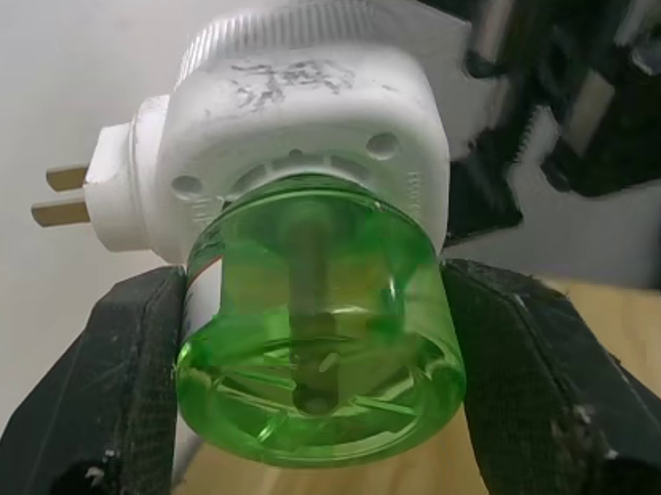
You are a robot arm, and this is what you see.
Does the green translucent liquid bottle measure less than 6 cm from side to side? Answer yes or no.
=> Yes.
